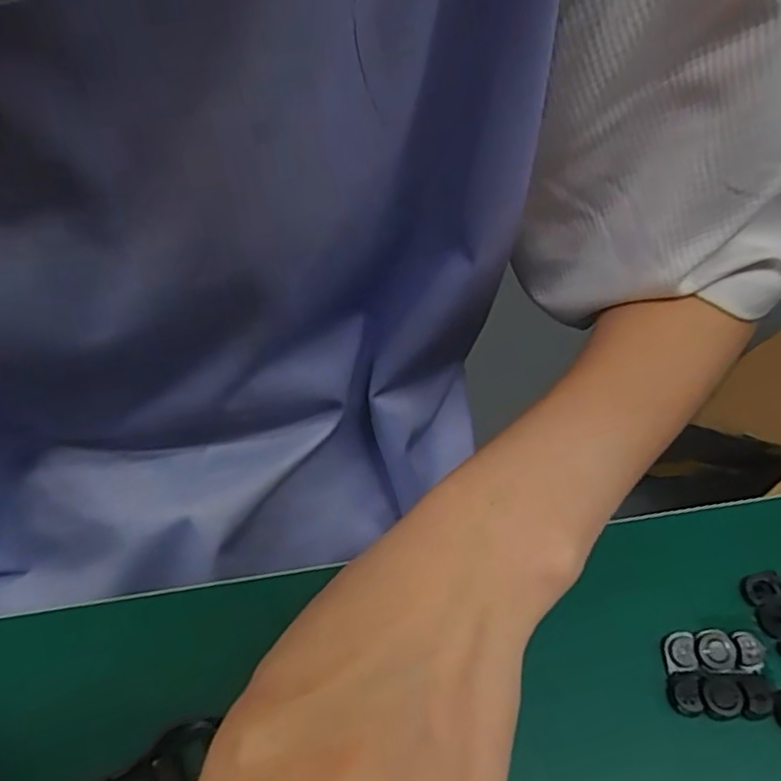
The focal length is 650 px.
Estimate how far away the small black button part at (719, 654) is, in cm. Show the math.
Opposite edges: (661, 651), (766, 651)
True size: about 3.2 cm
Size in the image = 766 - 661 = 105 px
Depth = focal length * true size / size in the image = 650 * 3.2 / 105 = 19.8 cm
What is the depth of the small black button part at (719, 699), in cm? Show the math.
Opposite edges: (666, 694), (774, 698)
True size: about 3.1 cm
Size in the image = sqrt((774 - 666)^2 + (698 - 694)^2) = 108 px
Depth = focal length * true size / size in the image = 650 * 3.1 / 108 = 18.7 cm
